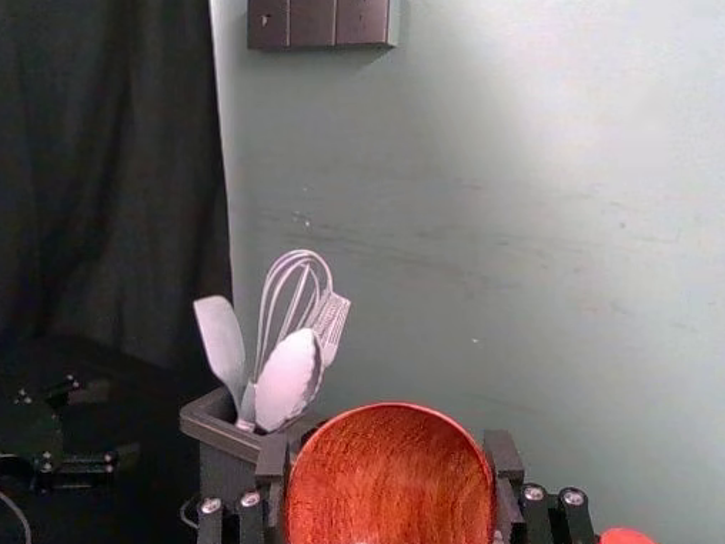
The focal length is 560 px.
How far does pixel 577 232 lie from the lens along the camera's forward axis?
76.6 centimetres

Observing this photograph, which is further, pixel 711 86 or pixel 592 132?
pixel 592 132

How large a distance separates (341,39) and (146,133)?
1.200ft

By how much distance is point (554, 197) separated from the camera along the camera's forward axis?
0.770m

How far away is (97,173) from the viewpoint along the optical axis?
0.887 metres

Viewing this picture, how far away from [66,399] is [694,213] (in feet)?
2.356

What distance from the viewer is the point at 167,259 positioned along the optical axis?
992 millimetres

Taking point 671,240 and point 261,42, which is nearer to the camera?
point 671,240

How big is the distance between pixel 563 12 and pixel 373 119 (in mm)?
306

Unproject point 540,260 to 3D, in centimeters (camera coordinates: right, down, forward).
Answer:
(25.0, -1.7, 79.9)

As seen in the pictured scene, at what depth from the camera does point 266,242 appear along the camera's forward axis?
3.398 feet

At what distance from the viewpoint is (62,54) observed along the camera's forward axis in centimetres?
79.5

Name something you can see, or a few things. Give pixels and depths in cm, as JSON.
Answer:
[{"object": "socket panel", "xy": [323, 19], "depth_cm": 84.3}]

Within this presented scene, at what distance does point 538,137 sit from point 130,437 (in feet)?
2.076

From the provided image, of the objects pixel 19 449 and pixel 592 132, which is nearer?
pixel 19 449

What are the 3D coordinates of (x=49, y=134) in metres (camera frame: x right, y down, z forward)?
(-0.464, -0.203, 0.807)

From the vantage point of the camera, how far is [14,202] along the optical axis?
2.603 feet

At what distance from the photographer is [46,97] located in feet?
2.593
